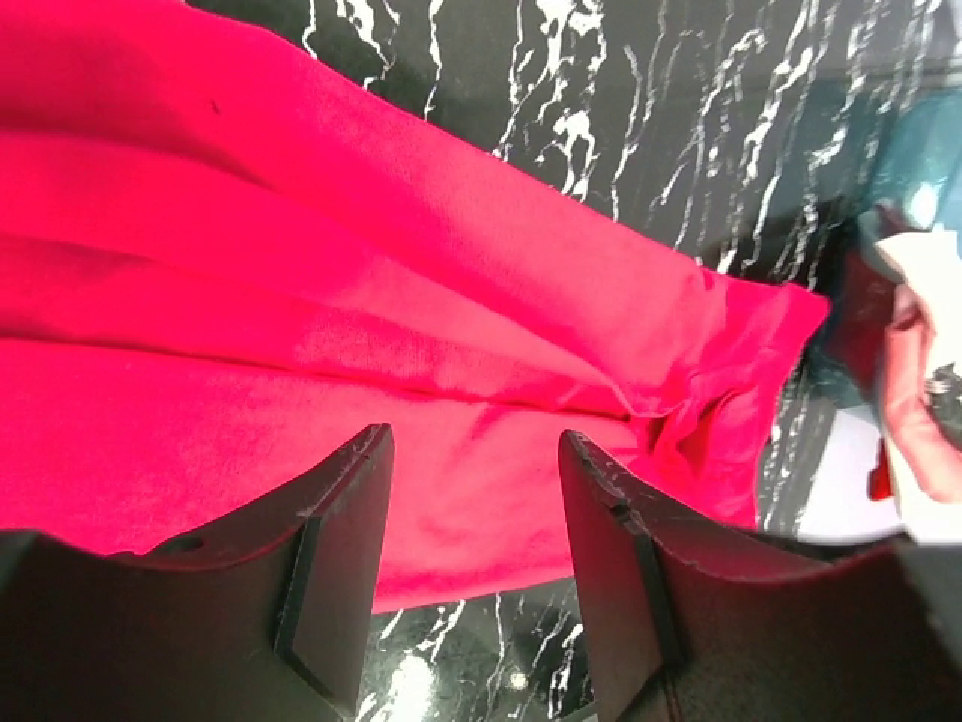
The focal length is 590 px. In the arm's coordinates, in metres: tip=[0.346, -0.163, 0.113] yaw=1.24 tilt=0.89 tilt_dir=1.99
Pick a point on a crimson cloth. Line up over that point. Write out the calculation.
Crimson cloth: pixel (259, 263)
Where the gripper would land: (300, 356)
Error right in the image ≈ -0.015 m
Error up in the image ≈ 0.037 m
Image right, in the arm's axes = (cos(yaw), sin(yaw)) = (cos(1.24), sin(1.24)) = (0.325, 0.946)
Image up, in the arm's axes = (-sin(yaw), cos(yaw)) = (-0.946, 0.325)
Move = error right * image right + error up * image up = -0.015 * (0.325, 0.946) + 0.037 * (-0.946, 0.325) = (-0.040, -0.002) m
Target = tip + move = (0.346, -0.163) + (-0.040, -0.002) = (0.306, -0.165) m
Distance to move = sqrt((-0.040)^2 + (-0.002)^2) = 0.040 m
Lined up to begin with (within 0.02 m)? 0.040 >= 0.02, so no
